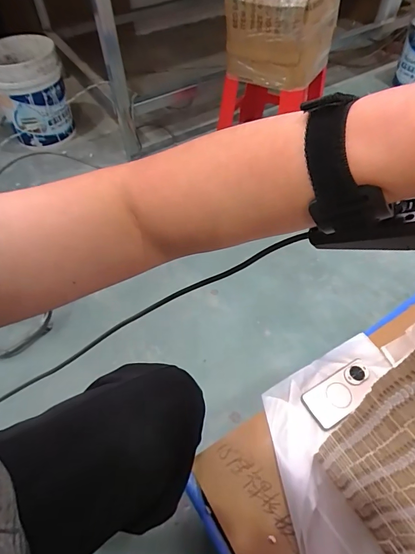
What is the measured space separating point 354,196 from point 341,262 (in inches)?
44.17

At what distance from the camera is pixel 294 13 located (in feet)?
3.340

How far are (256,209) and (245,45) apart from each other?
120.7 centimetres

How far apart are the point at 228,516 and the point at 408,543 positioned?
0.923 feet

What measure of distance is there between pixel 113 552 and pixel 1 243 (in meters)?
0.790

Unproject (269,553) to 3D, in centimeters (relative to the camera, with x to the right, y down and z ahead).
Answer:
(10.4, 46.1, 65.8)

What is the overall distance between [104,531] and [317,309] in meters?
0.811

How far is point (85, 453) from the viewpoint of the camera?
1.382 feet

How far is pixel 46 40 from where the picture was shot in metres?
1.416

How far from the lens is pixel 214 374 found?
3.240 feet

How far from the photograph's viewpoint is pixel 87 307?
1107 millimetres

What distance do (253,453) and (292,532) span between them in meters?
0.132

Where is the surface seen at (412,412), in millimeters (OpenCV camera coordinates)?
(219, 143, 414)

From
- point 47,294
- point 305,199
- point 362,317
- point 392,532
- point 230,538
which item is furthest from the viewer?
point 362,317

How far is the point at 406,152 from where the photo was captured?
155mm

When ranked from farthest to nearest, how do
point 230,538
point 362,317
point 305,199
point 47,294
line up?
point 362,317 → point 230,538 → point 47,294 → point 305,199

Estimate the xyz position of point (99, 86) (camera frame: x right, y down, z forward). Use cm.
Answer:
(-44.1, -77.6, 141.7)

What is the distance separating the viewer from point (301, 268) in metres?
1.221

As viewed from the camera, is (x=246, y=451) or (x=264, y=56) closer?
(x=246, y=451)

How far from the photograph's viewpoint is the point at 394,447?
48.3 cm

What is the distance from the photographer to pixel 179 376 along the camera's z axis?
482mm

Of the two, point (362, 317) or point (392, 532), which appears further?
point (362, 317)

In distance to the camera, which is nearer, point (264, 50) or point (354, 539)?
point (354, 539)
